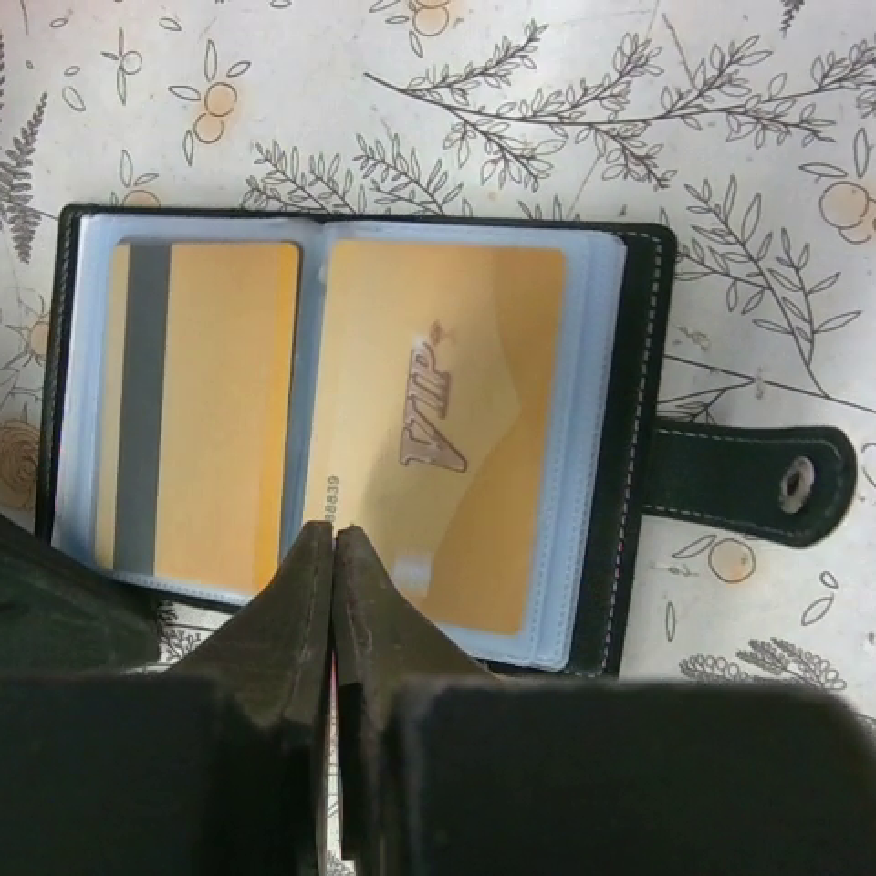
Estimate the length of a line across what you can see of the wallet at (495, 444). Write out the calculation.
Real size ≈ 19.8 cm
Endpoints: (42, 427), (853, 459)
Size in the image = sqrt((853 - 42)^2 + (459 - 427)^2) = 812 px
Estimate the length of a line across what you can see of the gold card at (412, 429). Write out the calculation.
Real size ≈ 5.3 cm
Endpoints: (314, 420), (545, 443)
Size in the image = sqrt((545 - 314)^2 + (443 - 420)^2) = 232 px
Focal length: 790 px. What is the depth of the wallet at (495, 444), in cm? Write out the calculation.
Distance = focal length * real size / size in the image = 790 * 19.8 / 812 = 19.3 cm
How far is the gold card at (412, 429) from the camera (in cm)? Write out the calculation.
Distance = focal length * real size / size in the image = 790 * 5.3 / 232 = 18.0 cm
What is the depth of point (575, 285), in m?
0.169
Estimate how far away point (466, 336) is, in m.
0.176
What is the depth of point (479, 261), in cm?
17.5
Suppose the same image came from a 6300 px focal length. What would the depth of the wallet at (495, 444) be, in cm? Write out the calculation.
Distance = focal length * real size / size in the image = 6300 * 19.8 / 812 = 153.6 cm
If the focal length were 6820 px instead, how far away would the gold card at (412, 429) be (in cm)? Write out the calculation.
Distance = focal length * real size / size in the image = 6820 * 5.3 / 232 = 155.8 cm
